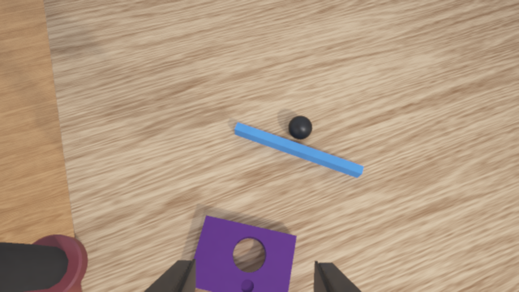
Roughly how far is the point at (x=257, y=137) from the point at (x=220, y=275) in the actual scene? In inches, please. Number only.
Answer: 8.8
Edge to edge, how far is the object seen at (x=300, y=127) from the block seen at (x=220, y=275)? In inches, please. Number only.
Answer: 6.4
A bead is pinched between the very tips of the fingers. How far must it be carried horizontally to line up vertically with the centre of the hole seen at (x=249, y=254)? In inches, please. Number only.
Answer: 1.0
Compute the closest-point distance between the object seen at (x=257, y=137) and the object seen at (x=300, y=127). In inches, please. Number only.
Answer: 0.4
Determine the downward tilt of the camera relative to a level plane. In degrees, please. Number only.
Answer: 66
